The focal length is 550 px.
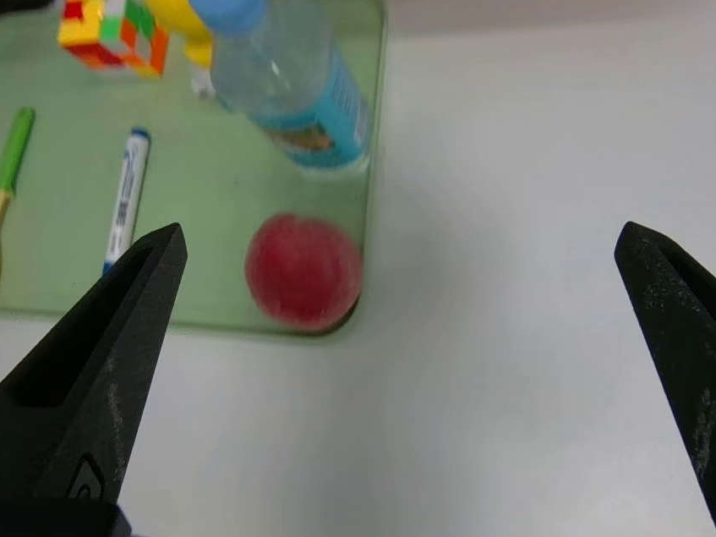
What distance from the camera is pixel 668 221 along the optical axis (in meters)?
0.328

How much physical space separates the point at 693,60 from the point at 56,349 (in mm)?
392

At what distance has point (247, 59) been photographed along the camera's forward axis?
0.248m

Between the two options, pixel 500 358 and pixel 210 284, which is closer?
pixel 500 358

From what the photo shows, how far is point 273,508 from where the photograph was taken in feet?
1.118

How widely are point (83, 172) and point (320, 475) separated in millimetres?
294

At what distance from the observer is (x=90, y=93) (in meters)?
0.444

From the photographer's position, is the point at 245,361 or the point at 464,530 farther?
the point at 245,361

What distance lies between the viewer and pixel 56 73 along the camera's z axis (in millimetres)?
458

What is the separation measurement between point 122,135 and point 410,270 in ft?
0.830

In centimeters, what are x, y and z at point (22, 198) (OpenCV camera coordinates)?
(-27.1, -5.7, 43.9)

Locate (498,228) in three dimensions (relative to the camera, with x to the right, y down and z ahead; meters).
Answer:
(0.088, -0.025, 0.348)

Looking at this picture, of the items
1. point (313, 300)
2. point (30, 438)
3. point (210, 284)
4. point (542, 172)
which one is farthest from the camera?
point (210, 284)

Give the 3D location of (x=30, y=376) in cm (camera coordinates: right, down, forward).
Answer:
(-4.9, 1.6, 8.2)

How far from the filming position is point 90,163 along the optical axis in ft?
1.409

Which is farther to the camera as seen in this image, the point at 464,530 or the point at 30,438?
the point at 464,530

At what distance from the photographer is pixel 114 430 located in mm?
89

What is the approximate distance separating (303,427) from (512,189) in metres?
0.201

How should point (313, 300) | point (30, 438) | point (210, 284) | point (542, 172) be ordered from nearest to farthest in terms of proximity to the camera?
1. point (30, 438)
2. point (313, 300)
3. point (542, 172)
4. point (210, 284)

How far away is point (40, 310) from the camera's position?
1.349 ft

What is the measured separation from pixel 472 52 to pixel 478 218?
12.0 centimetres

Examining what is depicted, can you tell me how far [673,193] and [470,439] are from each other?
0.191 meters

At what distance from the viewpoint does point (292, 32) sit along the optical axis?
0.250 metres
